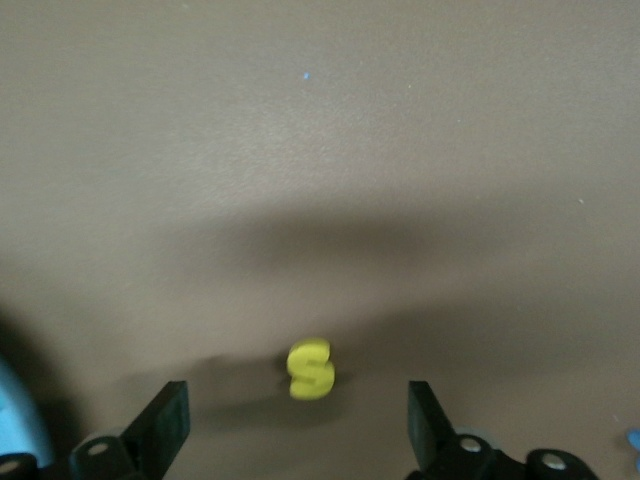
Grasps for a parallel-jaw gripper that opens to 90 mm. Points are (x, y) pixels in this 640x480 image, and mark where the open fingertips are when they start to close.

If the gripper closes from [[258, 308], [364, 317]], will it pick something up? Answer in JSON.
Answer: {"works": false, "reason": "misses"}

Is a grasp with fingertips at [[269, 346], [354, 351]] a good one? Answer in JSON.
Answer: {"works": false, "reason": "slips"}

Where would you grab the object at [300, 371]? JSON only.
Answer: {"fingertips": [[259, 368], [363, 367]]}

